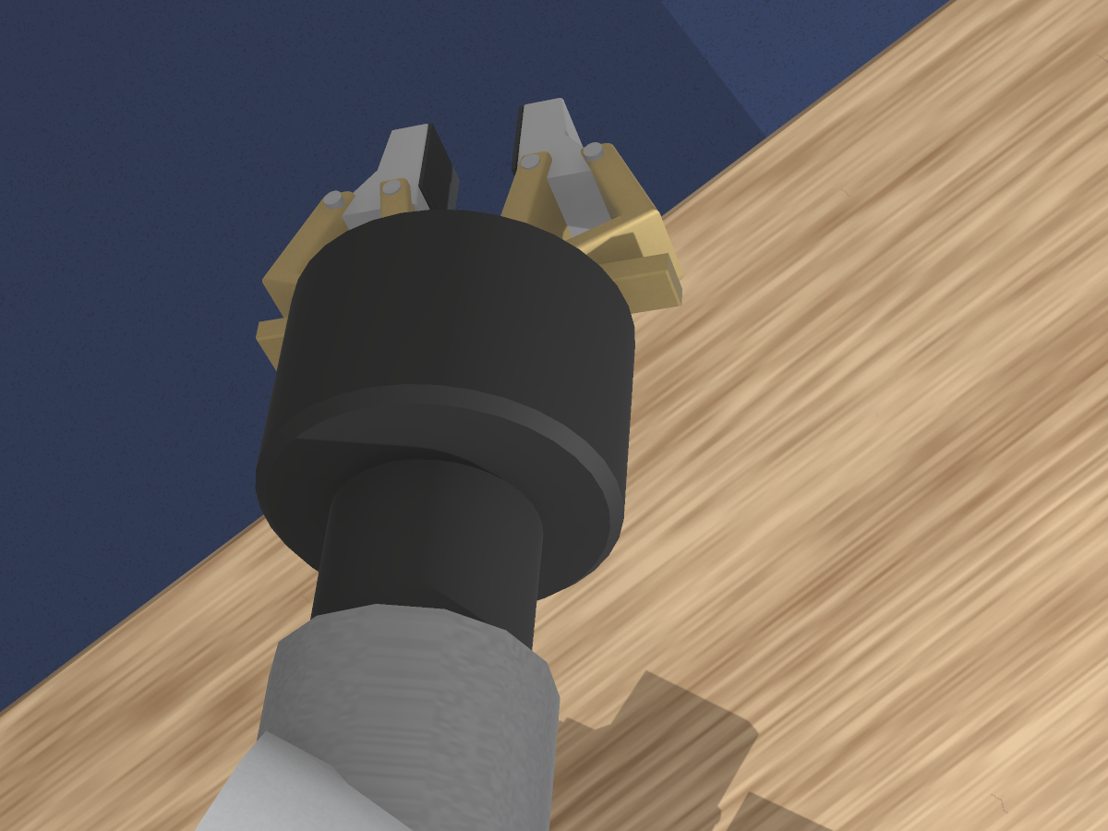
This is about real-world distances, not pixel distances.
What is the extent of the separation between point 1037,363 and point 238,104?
896 millimetres

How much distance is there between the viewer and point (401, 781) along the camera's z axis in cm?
35.9

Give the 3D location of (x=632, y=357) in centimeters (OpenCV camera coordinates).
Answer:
(1.7, -1.3, 45.1)

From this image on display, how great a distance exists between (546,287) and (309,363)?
0.051m

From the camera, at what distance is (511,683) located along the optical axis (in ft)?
1.254

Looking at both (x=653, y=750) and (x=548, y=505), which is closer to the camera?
(x=548, y=505)

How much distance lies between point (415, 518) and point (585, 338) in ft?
0.181

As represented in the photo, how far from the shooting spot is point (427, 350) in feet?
1.341

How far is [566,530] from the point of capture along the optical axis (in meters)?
0.432

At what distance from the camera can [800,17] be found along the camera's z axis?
1.616 metres

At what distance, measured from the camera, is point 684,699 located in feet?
2.803

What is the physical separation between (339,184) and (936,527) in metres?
0.844

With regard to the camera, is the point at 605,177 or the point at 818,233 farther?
the point at 818,233

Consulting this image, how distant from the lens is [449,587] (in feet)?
1.291

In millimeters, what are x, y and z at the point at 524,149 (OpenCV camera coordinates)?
(-7, -62, 482)

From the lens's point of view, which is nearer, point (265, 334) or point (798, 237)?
point (265, 334)

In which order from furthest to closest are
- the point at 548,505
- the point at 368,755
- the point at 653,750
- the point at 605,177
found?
1. the point at 653,750
2. the point at 605,177
3. the point at 548,505
4. the point at 368,755

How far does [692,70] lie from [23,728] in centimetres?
91.8

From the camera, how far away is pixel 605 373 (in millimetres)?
430

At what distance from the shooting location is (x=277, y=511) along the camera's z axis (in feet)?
1.425

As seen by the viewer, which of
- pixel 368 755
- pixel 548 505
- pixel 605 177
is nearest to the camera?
pixel 368 755

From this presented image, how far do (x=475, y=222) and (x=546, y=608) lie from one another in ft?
1.451

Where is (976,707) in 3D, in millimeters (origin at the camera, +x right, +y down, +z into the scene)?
(175, 121, 854)
